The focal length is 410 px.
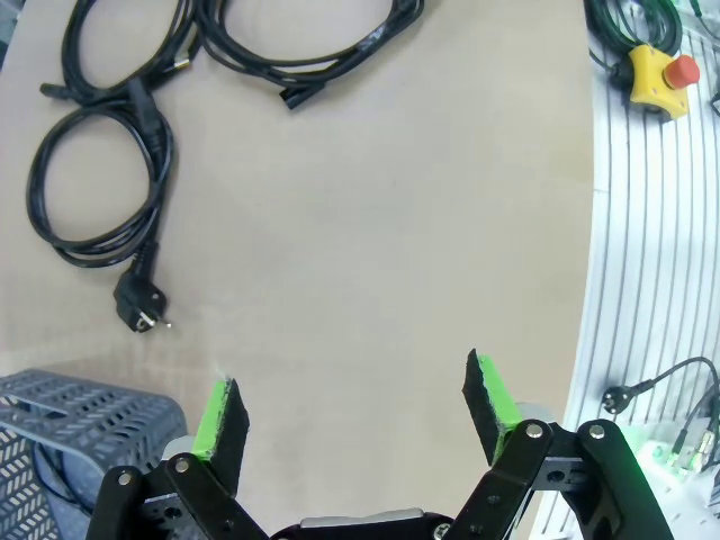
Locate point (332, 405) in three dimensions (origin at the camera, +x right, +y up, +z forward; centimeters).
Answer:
(-2.2, -9.7, 29.5)

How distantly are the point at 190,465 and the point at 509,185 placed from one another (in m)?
0.271

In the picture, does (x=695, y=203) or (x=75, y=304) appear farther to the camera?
(x=695, y=203)

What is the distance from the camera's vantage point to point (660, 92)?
35.4 cm

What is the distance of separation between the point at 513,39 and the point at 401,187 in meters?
0.157

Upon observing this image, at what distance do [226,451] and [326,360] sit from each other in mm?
187

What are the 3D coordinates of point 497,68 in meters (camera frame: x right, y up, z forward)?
(0.105, 0.161, 0.275)

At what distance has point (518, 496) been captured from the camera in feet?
0.236

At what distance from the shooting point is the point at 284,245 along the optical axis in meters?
0.288

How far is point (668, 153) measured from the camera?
0.414 m

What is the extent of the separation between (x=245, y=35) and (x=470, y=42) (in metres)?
0.177

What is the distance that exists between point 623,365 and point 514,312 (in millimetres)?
280

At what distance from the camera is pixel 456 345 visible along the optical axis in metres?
0.291

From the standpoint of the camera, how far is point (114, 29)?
276 millimetres

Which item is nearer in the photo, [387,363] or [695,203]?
[387,363]

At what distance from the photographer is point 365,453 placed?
29.8cm

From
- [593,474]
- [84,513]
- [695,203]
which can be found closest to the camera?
[593,474]

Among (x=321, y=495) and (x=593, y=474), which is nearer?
(x=593, y=474)

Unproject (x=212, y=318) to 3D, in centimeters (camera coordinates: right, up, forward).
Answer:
(-11.2, -3.2, 29.2)

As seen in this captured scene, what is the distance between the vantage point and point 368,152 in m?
0.282

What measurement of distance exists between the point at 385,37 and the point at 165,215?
209mm

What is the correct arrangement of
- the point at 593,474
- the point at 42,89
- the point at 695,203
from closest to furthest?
the point at 593,474, the point at 42,89, the point at 695,203

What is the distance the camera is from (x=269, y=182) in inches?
11.20
